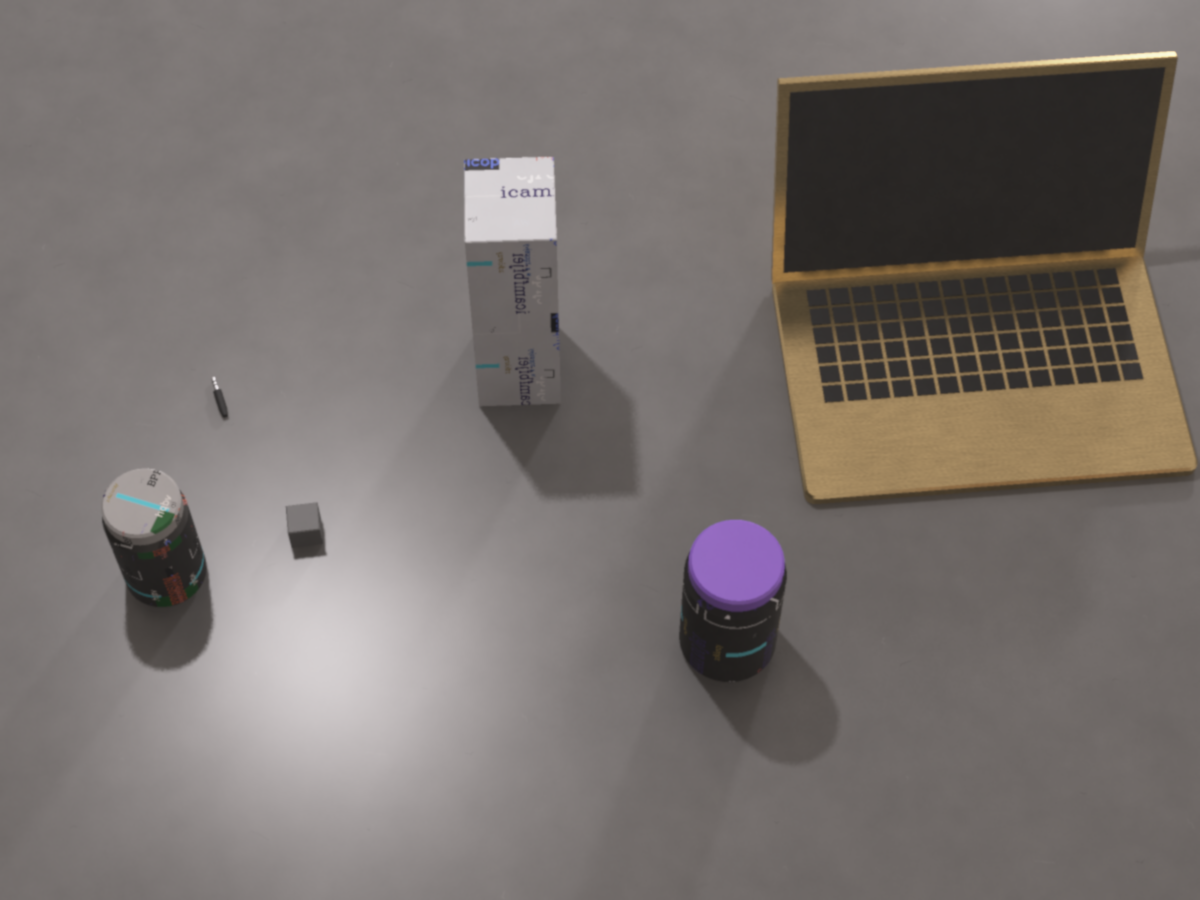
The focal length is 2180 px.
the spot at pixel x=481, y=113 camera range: 1.94 meters
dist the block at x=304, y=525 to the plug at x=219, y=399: 0.15 meters
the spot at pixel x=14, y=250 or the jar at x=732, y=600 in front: the jar at x=732, y=600
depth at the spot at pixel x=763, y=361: 1.80 meters
